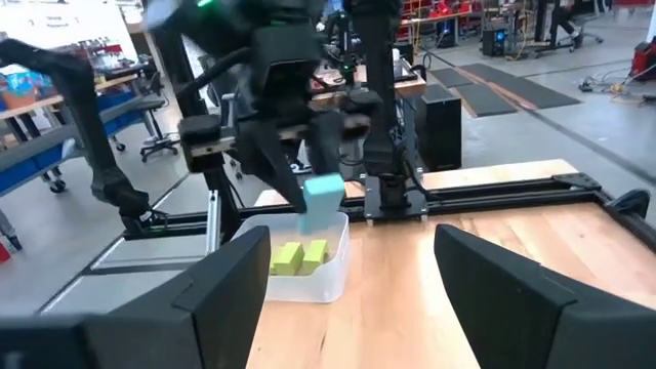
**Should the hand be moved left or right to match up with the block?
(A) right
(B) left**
(B)

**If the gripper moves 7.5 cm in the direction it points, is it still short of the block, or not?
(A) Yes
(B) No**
(A)

